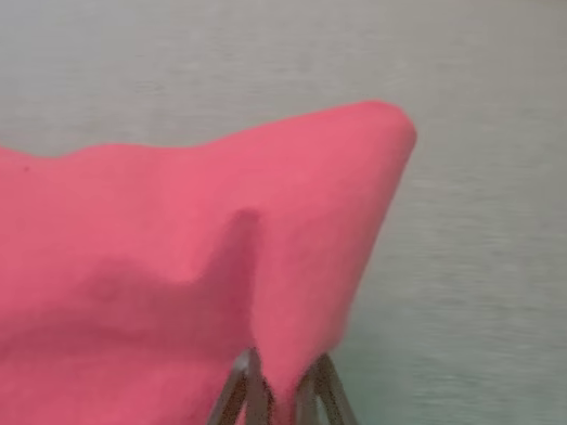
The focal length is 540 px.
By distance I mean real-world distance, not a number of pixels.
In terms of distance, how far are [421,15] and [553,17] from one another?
82 mm

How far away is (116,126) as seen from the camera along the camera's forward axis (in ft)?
0.83

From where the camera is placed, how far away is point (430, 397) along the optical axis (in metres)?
0.17

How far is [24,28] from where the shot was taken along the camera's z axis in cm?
32.5

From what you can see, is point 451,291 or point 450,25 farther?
point 450,25

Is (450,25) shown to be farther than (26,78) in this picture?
Yes

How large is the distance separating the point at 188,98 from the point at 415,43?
5.13 inches

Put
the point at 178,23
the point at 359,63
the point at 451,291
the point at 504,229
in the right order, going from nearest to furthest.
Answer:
the point at 451,291 < the point at 504,229 < the point at 359,63 < the point at 178,23

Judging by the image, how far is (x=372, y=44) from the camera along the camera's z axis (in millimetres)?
311

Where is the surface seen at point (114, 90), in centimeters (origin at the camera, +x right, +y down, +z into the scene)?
(-8.2, -5.8, 27.4)

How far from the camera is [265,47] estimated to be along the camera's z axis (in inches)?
12.06

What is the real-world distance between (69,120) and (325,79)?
0.12 m

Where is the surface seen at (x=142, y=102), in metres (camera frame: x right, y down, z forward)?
(-0.067, -0.051, 0.267)

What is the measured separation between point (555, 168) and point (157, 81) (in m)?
0.19

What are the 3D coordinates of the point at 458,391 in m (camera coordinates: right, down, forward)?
(0.058, 0.058, 0.168)

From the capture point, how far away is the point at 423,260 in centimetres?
20.4

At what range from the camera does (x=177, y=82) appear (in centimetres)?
27.9

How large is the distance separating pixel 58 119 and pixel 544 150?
22.2cm

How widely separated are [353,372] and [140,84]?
0.18 metres

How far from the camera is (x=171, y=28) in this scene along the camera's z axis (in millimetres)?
321

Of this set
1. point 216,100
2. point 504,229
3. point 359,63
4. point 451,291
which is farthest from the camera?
point 359,63

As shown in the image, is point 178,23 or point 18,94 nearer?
point 18,94

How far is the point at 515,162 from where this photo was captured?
24.4cm
